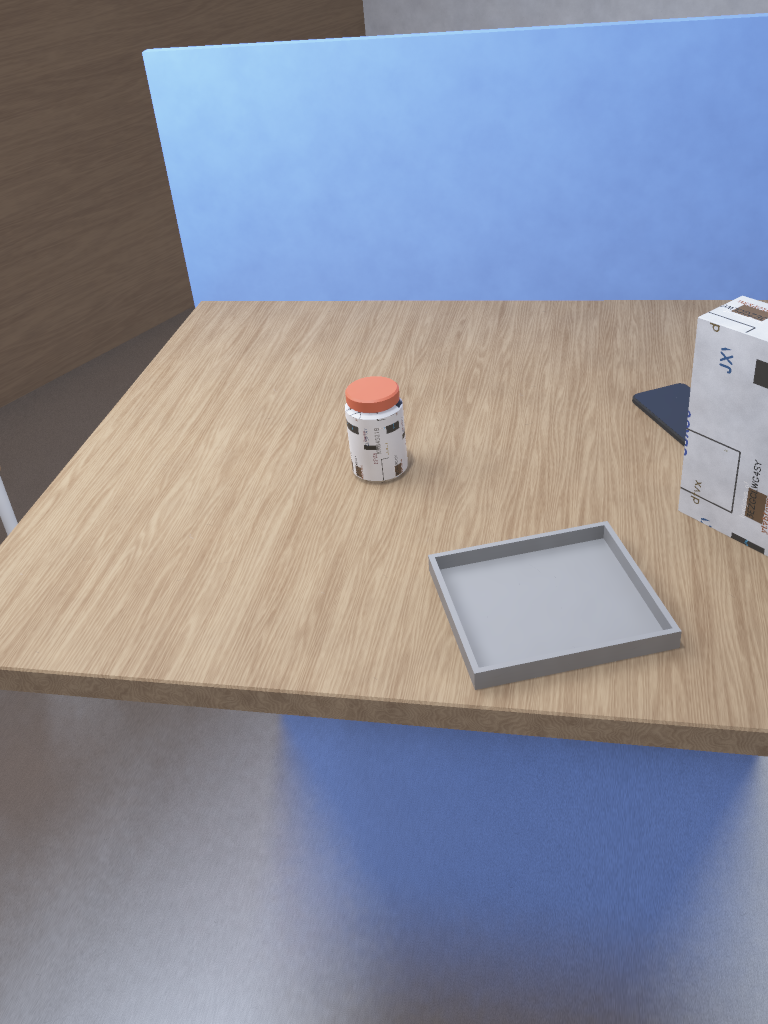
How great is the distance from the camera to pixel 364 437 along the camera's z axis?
1.035 metres

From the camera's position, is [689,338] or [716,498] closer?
[716,498]

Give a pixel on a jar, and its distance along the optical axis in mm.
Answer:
(376, 429), 1027 mm

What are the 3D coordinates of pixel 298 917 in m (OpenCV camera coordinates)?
(-0.142, 0.674, 1.654)

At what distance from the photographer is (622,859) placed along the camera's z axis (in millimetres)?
1691

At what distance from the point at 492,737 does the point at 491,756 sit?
0.048 metres

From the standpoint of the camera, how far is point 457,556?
3.054 ft

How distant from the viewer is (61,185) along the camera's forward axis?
3.213 m

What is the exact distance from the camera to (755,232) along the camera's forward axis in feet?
4.302

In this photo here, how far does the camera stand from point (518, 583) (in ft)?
2.983

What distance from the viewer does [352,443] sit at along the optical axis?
105.2cm

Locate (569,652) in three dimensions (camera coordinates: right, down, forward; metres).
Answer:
(0.151, 0.114, 0.808)

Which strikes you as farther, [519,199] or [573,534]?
[519,199]

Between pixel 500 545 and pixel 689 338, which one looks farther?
pixel 689 338

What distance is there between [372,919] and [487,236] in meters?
1.098

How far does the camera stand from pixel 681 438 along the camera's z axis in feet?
3.536

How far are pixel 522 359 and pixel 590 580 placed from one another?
17.90 inches

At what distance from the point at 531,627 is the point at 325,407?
470 mm
